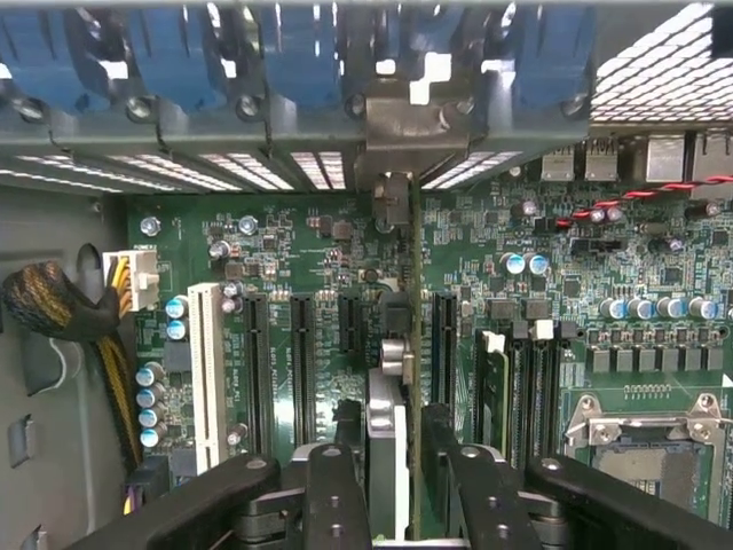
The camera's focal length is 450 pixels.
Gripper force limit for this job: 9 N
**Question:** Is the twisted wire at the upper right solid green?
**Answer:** No, the twisted wire at the upper right is red and black.

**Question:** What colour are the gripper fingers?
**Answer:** The gripper fingers are black.

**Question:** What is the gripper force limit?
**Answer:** The gripper force limit is 9 N.

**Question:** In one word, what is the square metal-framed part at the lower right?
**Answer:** Socket

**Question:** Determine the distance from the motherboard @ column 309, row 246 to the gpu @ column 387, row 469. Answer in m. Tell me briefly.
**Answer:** 0.10 meters

